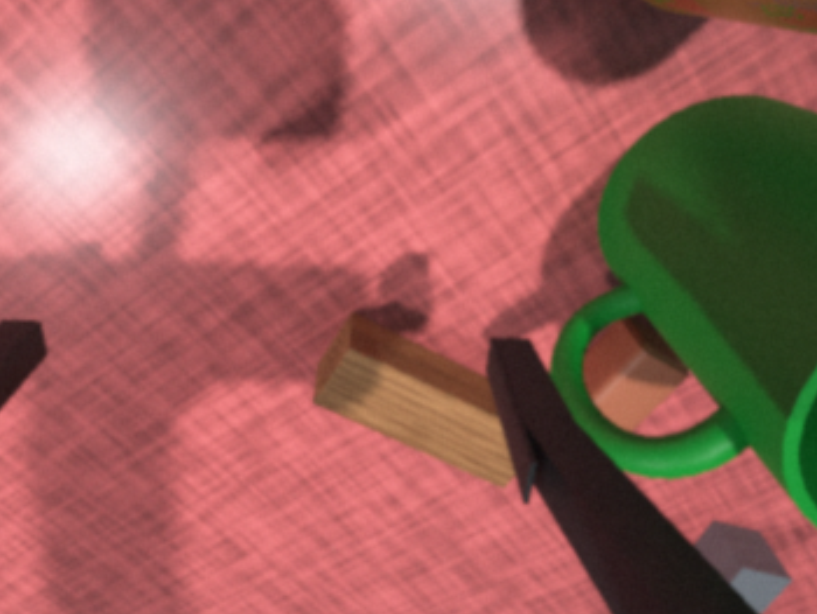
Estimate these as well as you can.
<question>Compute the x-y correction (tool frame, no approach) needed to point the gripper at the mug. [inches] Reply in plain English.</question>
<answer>4.5 inches to the right and 1.1 inches up.</answer>
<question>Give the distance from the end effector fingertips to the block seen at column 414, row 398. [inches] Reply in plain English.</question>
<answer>3.6 inches.</answer>
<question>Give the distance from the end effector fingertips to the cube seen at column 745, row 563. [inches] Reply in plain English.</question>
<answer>My estimate: 9.7 inches.</answer>
